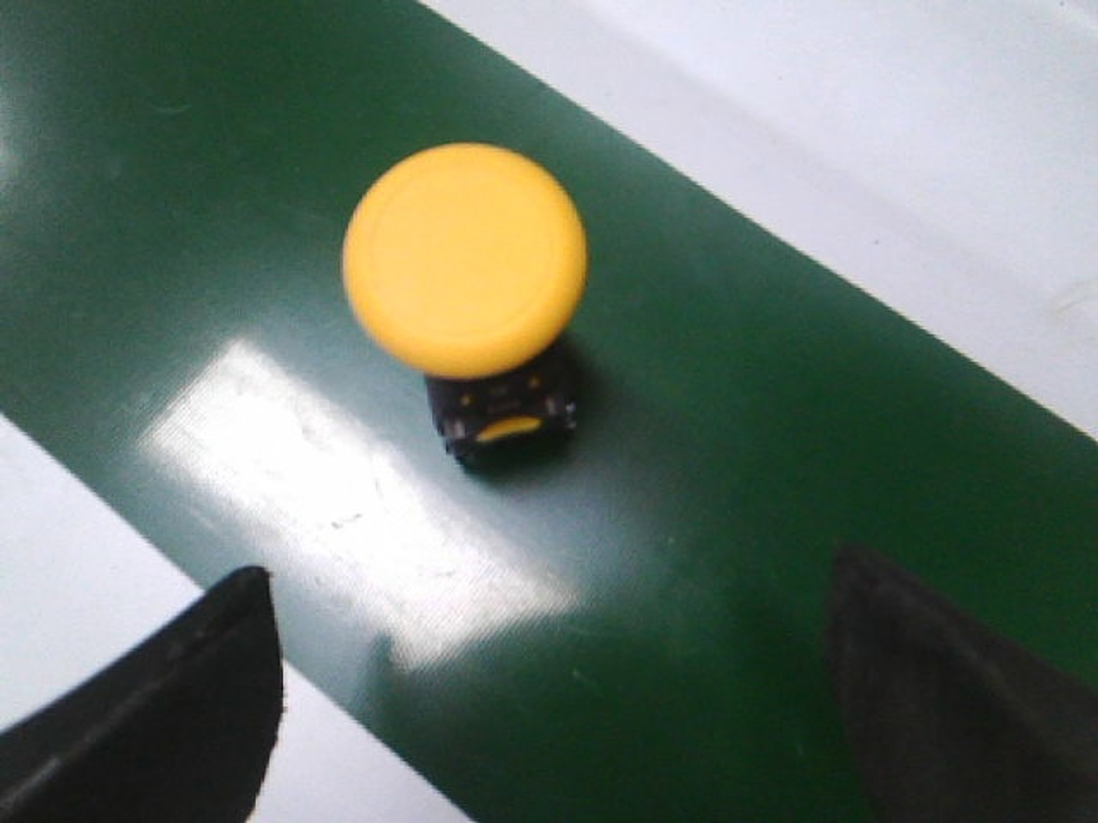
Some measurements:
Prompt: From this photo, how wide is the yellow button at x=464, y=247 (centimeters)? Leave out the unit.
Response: 3.7

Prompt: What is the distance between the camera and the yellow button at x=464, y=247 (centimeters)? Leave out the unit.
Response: 12.8

